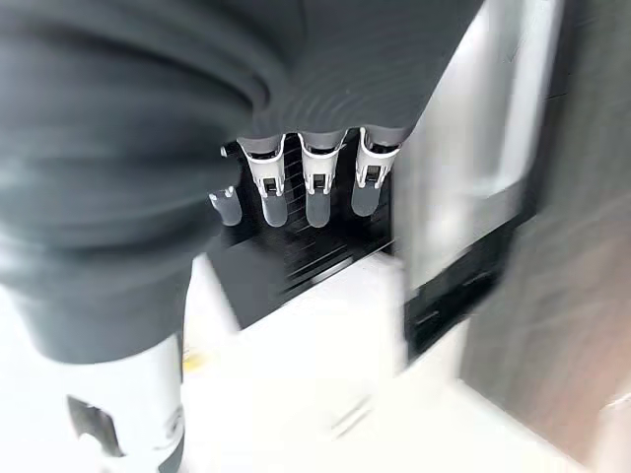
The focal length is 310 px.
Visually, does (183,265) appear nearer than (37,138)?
No

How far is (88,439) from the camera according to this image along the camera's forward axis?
7.5 cm

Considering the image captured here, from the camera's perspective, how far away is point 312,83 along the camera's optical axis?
0.069m

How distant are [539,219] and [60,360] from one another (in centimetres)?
92.1

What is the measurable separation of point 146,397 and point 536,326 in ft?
3.414

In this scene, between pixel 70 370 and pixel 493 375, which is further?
pixel 493 375

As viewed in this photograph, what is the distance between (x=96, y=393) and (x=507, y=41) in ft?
0.832

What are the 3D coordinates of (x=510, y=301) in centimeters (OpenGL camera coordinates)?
(59.3, -13.9, -88.1)

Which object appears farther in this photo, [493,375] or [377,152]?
[493,375]

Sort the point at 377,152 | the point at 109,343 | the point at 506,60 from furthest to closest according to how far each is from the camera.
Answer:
the point at 506,60 > the point at 377,152 > the point at 109,343

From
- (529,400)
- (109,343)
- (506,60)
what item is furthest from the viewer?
(529,400)

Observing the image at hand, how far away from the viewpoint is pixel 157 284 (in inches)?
2.48

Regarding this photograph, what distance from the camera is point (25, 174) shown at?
45 millimetres

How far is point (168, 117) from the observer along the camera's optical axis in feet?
0.164

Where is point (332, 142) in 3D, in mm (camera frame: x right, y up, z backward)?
(12, 41, -117)

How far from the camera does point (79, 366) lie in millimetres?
63

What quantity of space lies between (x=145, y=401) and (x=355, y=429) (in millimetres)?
1139

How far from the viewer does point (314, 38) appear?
0.059 meters

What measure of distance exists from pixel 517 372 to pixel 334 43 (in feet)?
3.857

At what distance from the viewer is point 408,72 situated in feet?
0.245

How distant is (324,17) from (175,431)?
105 mm

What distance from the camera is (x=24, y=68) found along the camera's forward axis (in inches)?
1.51

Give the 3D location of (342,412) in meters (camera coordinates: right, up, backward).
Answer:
(0.123, -0.468, -0.908)
